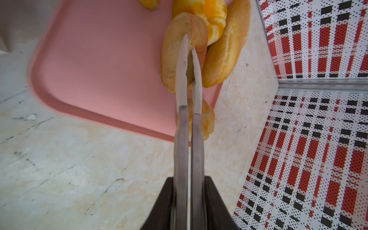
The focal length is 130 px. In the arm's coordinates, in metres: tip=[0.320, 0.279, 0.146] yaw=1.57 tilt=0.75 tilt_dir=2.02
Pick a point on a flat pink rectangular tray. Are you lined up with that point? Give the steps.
Flat pink rectangular tray: pixel (100, 59)
Where the gripper would land if it went straight down: (128, 136)
Offset right in the image ≈ -0.028 m
Offset up in the image ≈ 0.099 m
Image right, in the arm's axes = (cos(yaw), sin(yaw)) = (cos(1.57), sin(1.57)) = (0.001, 1.000)
Image up, in the arm's axes = (-sin(yaw), cos(yaw)) = (-1.000, 0.001)
Move = offset right × image right + offset up × image up = -0.028 × (0.001, 1.000) + 0.099 × (-1.000, 0.001) = (-0.099, -0.028) m
Target = tip + move = (0.320, 0.279) + (-0.099, -0.028) = (0.221, 0.251) m
Length of the move = √((-0.099)² + (-0.028)²) = 0.103 m
Lined up (within 0.02 m)? 0.103 ≥ 0.02, so no
